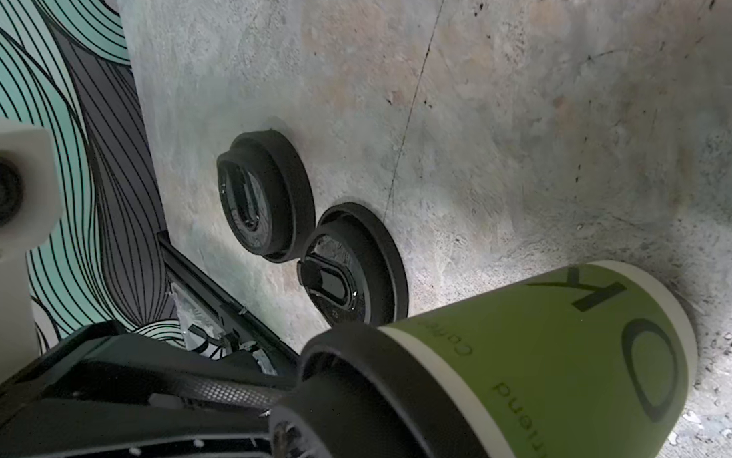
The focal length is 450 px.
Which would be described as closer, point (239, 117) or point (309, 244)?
point (309, 244)

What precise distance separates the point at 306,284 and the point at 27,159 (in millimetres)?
180

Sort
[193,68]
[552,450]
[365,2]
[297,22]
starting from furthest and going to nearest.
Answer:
[193,68]
[297,22]
[365,2]
[552,450]

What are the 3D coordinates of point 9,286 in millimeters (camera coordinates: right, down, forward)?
(-110, 19, 168)

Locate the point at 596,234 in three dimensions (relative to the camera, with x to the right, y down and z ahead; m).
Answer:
(0.088, 0.002, 0.159)

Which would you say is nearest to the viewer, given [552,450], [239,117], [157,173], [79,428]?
[552,450]

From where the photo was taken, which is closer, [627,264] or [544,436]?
[544,436]

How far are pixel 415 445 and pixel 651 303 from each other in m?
0.094

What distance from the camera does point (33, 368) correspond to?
16.6cm

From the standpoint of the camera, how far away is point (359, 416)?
8.2cm

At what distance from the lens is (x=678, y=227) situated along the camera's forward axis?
0.134m

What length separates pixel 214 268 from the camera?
0.541 meters

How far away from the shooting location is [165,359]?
0.545 feet

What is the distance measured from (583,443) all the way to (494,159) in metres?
0.129

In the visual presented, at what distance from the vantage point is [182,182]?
551 millimetres

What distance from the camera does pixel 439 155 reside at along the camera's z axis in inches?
8.64

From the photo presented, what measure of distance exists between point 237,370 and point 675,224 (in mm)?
157

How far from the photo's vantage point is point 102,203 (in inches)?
25.52

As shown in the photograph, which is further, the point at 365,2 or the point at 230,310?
the point at 230,310

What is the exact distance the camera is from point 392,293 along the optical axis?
0.264 metres

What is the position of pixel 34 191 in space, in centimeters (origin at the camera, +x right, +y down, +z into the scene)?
(-9.2, -0.8, 15.4)

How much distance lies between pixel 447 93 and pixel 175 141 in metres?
0.401

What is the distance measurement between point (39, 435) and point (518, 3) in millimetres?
194
